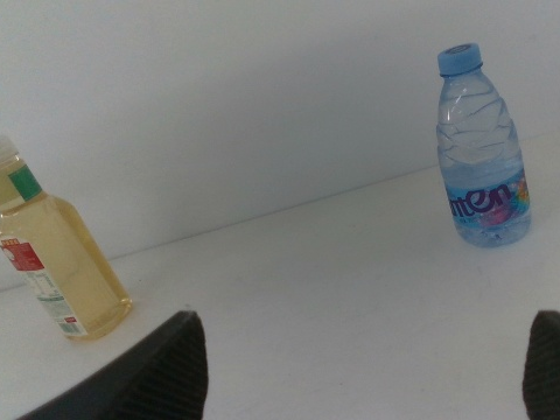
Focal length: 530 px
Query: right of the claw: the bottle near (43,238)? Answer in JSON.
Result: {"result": false}
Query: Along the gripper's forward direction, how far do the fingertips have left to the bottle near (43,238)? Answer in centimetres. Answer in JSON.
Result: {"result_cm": 33.4}
